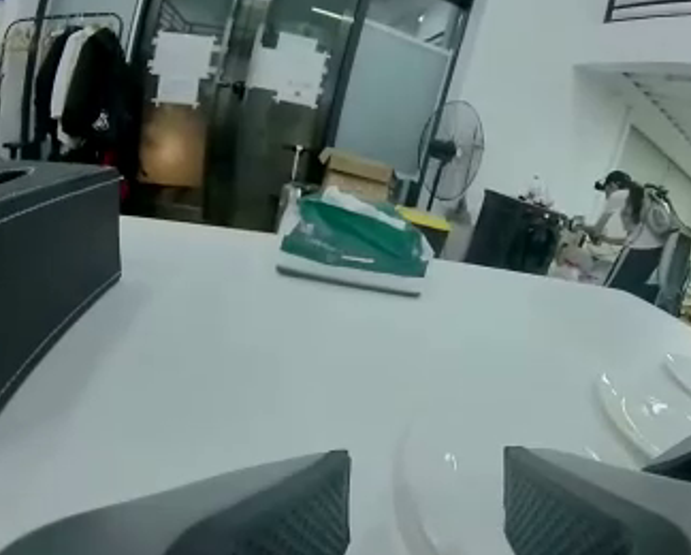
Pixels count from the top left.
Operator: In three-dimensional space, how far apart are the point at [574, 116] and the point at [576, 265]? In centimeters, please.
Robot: 160.7 centimeters
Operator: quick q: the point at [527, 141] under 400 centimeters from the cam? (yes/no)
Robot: yes
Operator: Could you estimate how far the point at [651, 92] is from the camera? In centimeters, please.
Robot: 236.5 centimeters
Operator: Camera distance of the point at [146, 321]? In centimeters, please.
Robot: 23.2 centimeters
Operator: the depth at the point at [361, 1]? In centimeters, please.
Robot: 224.0 centimeters
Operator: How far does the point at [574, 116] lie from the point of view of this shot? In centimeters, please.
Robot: 260.2 centimeters
